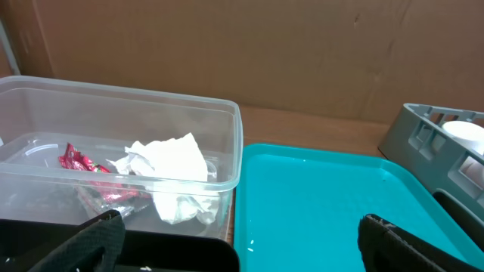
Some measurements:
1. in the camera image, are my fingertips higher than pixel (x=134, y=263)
Yes.
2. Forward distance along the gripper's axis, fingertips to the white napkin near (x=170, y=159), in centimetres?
19.5 cm or so.
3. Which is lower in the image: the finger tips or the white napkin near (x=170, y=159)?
In the image, the finger tips appear lower than the white napkin near (x=170, y=159).
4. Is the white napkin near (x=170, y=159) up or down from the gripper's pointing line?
It's down in the gripper's frame.
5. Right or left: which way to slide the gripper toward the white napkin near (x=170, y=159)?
My answer: left.
